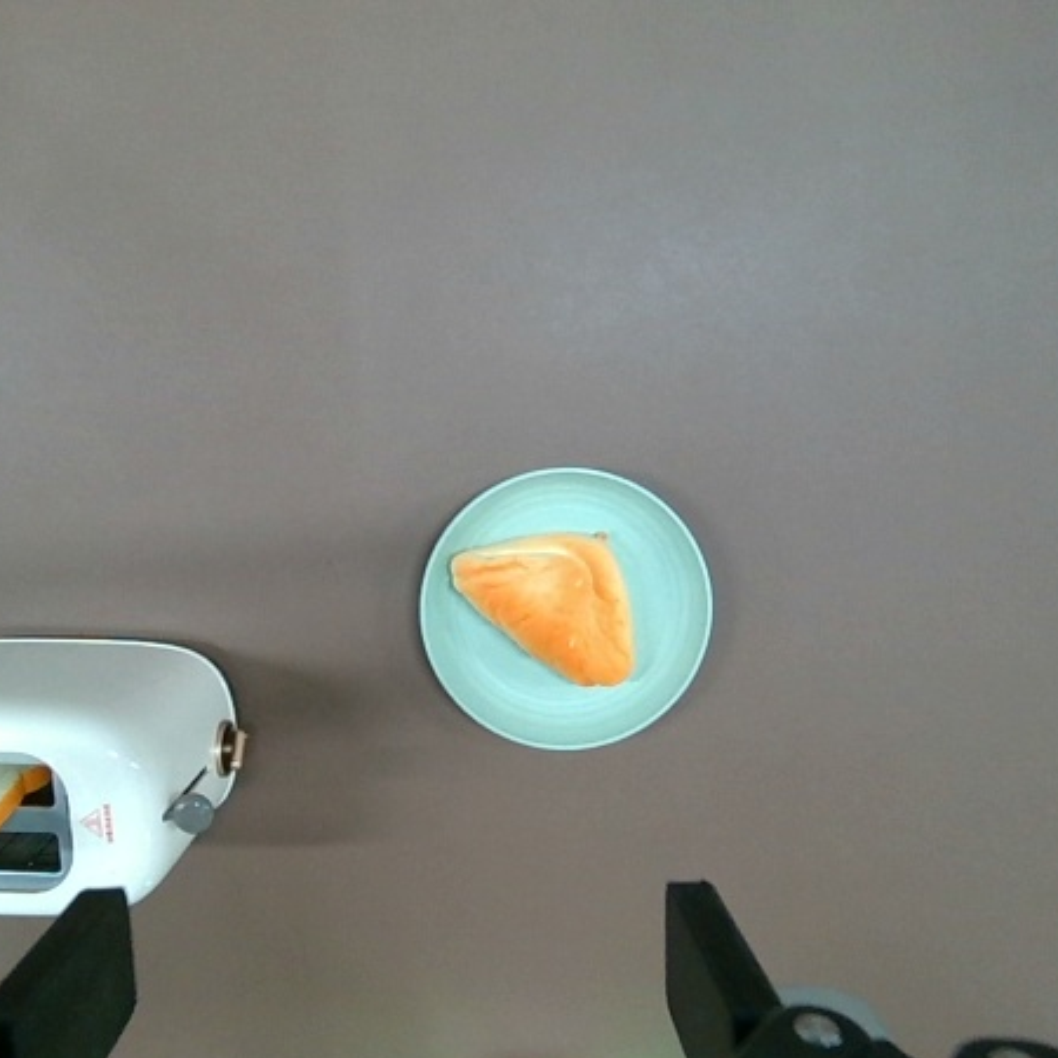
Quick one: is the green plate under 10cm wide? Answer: no
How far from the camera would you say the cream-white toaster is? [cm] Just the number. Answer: 53.9
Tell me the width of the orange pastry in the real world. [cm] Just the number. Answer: 9.5
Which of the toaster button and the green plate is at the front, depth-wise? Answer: toaster button
